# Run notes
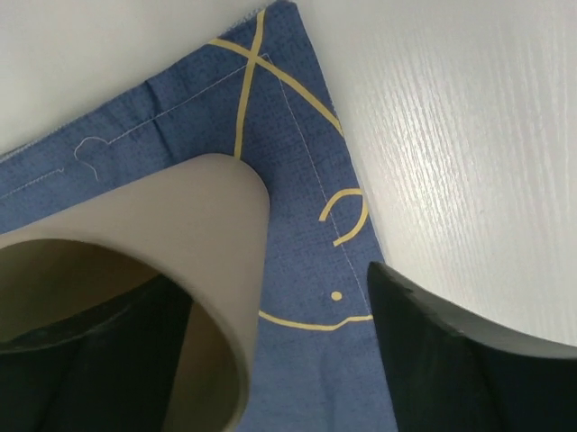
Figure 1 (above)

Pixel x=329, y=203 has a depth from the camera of 0.208 m.
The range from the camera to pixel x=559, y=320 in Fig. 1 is 0.228 m.
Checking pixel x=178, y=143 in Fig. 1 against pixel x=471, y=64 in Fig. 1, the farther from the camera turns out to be pixel x=178, y=143 in Fig. 1.
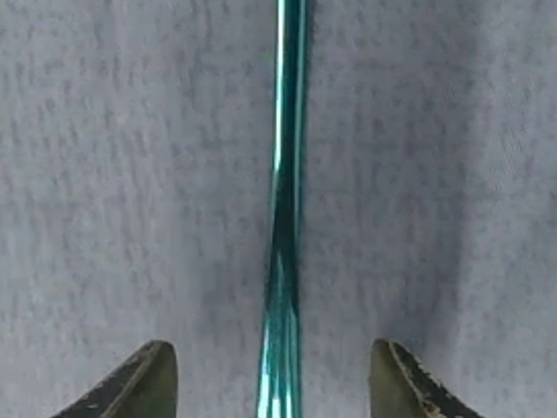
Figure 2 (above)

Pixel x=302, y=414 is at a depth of 0.161 m.
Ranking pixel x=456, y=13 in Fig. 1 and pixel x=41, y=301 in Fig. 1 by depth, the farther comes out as pixel x=456, y=13 in Fig. 1.
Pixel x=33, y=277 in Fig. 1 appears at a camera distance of 0.114 m.
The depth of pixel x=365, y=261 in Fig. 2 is 0.145 m.
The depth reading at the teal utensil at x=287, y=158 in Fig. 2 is 0.138 m.
